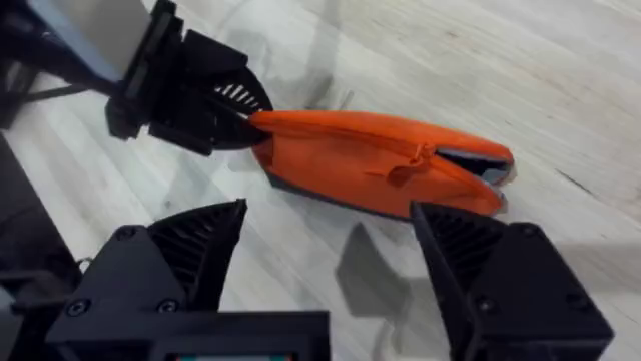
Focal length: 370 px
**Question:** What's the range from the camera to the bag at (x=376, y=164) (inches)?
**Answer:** Depth: 10.8 in.

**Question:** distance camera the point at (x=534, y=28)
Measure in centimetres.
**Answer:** About 33.4 cm from the camera.

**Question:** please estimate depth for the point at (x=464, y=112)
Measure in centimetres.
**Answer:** Around 34.3 cm.

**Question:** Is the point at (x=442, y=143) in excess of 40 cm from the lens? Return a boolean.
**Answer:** false

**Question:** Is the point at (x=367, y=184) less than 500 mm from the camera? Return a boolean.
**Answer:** true

